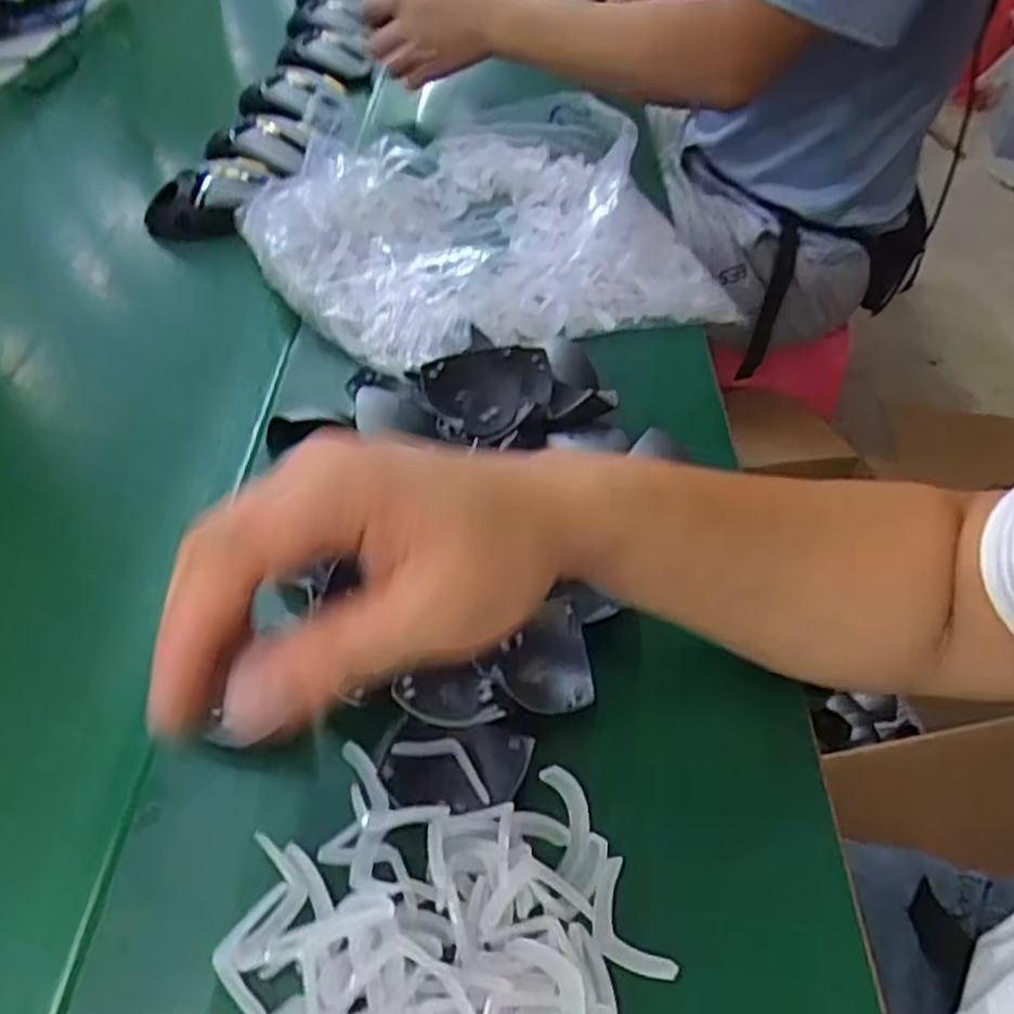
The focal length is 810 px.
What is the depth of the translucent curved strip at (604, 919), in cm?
31.6
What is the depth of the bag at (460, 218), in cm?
62.0
